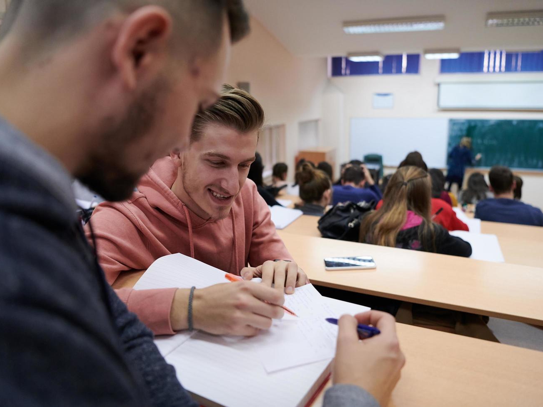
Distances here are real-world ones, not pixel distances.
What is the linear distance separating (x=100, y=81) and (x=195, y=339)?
1.95 ft

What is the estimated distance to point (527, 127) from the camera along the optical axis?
295 inches

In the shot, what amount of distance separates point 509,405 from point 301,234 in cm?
211

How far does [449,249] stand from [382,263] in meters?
0.51

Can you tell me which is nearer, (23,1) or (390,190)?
(23,1)

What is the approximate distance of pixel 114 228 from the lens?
3.81 ft

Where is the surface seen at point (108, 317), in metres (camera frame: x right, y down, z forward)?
(-0.18, 0.13, 0.45)

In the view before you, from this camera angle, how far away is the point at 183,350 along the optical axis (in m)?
0.81

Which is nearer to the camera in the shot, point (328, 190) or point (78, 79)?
point (78, 79)

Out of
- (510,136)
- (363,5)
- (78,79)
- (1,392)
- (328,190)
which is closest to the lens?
(1,392)

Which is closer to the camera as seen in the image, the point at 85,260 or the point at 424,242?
the point at 85,260

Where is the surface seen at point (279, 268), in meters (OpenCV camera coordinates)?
(0.02, 0.18, 1.08)

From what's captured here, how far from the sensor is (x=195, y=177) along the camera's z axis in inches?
49.1

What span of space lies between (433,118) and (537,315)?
7467 millimetres

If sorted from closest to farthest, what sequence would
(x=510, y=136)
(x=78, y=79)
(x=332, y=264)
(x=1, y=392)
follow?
(x=1, y=392) < (x=78, y=79) < (x=332, y=264) < (x=510, y=136)

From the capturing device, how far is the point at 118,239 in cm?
114

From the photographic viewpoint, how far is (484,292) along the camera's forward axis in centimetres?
154

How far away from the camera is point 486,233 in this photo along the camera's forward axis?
3129 millimetres

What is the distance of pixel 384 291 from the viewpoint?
1.57 meters

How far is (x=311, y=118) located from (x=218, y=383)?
8048 mm

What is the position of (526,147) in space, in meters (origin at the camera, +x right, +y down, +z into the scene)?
(4.75, -1.05, 7.57)

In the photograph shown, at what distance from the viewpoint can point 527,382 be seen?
34.0 inches

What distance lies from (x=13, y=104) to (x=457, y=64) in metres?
8.63
